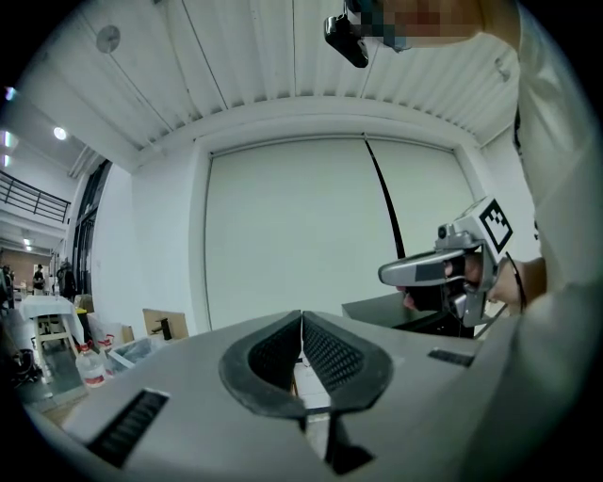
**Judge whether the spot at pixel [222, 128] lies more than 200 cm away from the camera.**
nope

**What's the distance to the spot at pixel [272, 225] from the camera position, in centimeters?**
about 120.1 cm

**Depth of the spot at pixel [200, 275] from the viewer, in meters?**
about 1.059 m

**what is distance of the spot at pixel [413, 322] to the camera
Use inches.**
about 13.2 in

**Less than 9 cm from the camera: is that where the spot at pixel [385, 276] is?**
nope

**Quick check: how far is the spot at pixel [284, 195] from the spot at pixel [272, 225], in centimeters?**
about 30.2 cm

